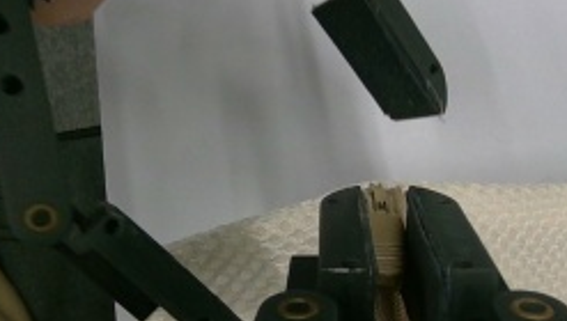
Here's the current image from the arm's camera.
Find out if the point at (540, 225) is farther than 0.2 metres from the camera
Return a boolean.
Answer:
False
Find out if the point at (363, 28) is farther than 0.36 metres from the camera
Return a boolean.
Answer:
False
Find out if the point at (435, 134) is farther than 0.3 metres from the camera
Return a boolean.
Answer:
False
Find out if the point at (340, 21) is farther than 0.3 metres from the camera
Return a boolean.
Answer:
False
Find out if the point at (331, 95) is farther than 0.08 metres from the camera
Return a boolean.
Answer:
True
Find out if the point at (313, 37) is farther than 0.09 metres from the camera
Return a boolean.
Answer:
True
